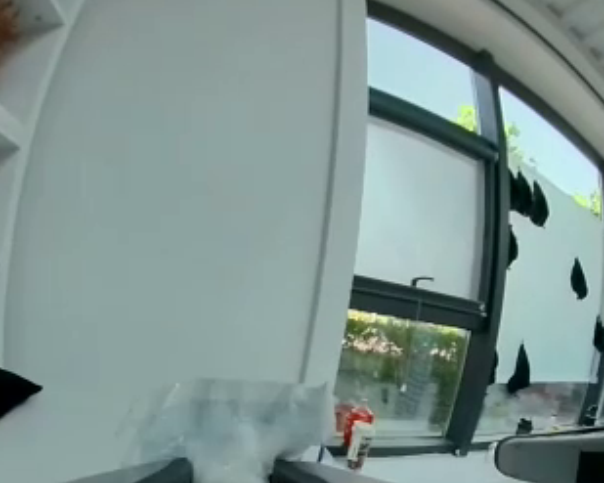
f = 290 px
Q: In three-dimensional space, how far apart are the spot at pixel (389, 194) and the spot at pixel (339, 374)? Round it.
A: 76 centimeters
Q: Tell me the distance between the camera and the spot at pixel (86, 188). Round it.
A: 58 centimeters
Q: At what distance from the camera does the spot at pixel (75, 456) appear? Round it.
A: 24 centimeters
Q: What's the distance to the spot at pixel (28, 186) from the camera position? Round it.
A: 52 centimeters
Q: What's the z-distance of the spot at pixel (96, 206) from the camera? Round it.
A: 59 centimeters
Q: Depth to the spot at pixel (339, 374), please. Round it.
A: 112 centimeters
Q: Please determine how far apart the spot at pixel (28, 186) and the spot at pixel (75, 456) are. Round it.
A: 62 centimeters
